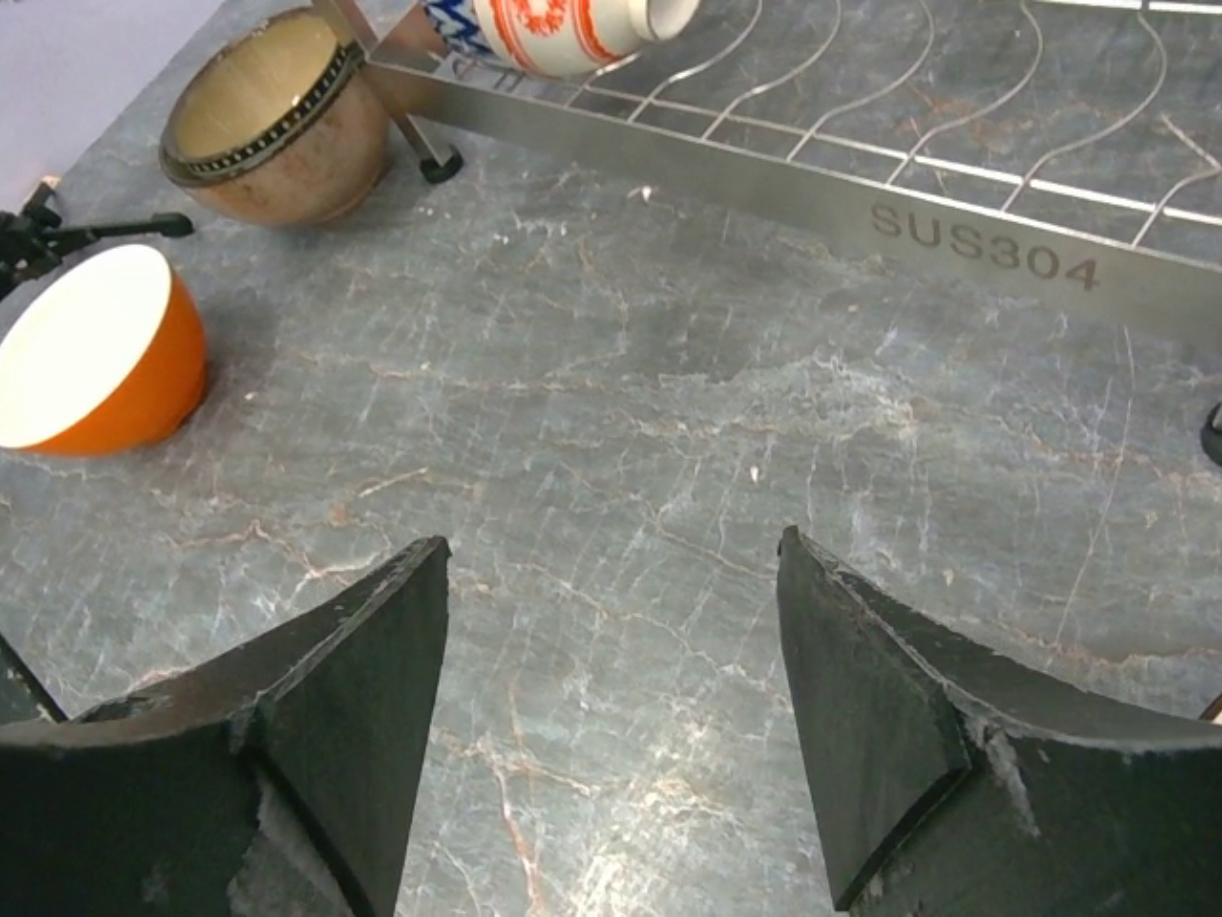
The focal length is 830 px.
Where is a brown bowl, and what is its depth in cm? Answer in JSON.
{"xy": [272, 151], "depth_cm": 39.0}
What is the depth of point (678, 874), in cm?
23.6
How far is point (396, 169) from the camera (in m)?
0.463
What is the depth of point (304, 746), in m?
0.080
